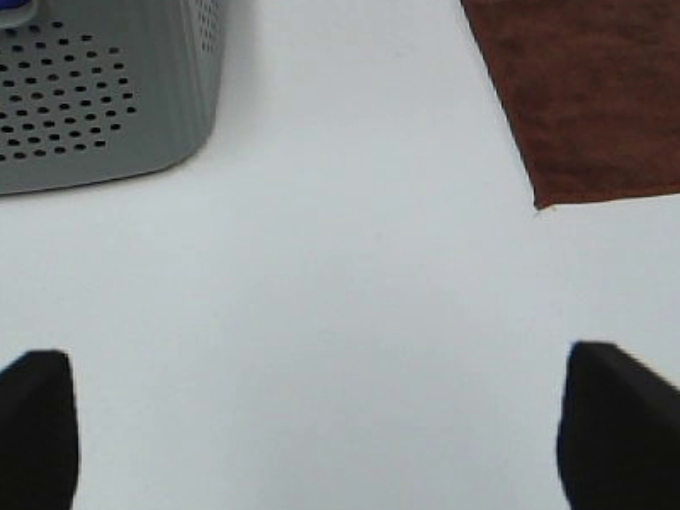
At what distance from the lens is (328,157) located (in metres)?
0.48

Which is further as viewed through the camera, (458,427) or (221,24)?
(221,24)

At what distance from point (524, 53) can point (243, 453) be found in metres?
0.31

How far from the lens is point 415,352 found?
40.6cm

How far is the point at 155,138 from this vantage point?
0.45m

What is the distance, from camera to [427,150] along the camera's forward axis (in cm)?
48.3

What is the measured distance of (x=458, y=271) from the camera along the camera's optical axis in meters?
0.43

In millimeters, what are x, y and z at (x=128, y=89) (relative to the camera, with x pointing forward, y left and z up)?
(413, 106, 83)

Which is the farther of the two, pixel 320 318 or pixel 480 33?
pixel 480 33

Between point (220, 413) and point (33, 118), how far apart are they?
0.571 ft

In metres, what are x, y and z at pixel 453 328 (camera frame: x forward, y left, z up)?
(0.413, -0.055, -0.036)

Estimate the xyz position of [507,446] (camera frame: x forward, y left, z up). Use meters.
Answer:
(0.379, -0.073, -0.083)

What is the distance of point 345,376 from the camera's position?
0.40m

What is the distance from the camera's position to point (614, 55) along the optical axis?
0.53 meters

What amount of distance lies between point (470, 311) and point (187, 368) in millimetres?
140

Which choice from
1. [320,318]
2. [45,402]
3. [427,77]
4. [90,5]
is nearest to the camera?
[45,402]

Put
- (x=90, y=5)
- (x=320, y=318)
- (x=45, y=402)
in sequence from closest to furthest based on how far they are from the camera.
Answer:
1. (x=45, y=402)
2. (x=90, y=5)
3. (x=320, y=318)

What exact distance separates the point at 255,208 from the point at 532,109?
0.581ft

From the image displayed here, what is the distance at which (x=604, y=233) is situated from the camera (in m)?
0.45

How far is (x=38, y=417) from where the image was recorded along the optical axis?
0.10 meters

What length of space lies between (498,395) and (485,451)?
0.092 ft

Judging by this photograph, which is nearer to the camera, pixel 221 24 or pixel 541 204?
pixel 541 204
